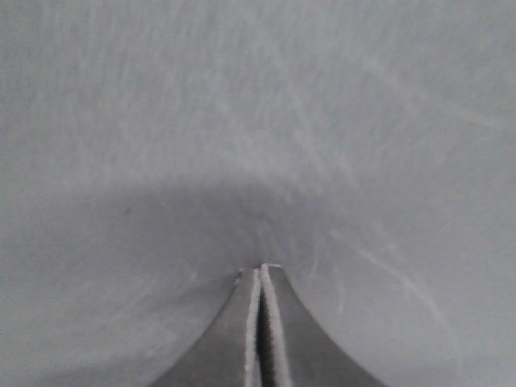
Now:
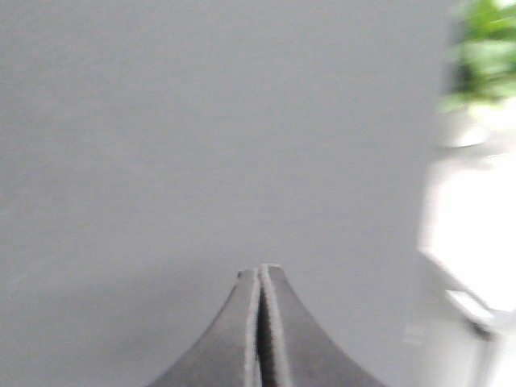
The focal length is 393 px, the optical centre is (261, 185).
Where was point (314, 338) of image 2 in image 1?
on the gripper
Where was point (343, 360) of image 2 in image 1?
on the gripper
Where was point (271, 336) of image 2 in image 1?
on the gripper
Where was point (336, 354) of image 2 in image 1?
on the gripper
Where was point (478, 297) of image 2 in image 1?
out of view
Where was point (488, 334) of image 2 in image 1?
out of view
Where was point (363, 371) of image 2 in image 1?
on the gripper
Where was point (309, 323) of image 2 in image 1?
on the gripper
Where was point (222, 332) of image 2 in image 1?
on the gripper
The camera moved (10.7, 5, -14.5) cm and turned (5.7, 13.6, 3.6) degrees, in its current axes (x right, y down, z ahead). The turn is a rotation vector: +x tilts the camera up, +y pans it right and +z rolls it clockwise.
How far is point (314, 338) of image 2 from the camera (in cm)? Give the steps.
Same point in image 1: it moves with the camera, so can't triangulate
Depth ~ 7.7 cm
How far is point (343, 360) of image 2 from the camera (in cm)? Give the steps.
Same point in image 1: it moves with the camera, so can't triangulate
Depth ~ 6.8 cm
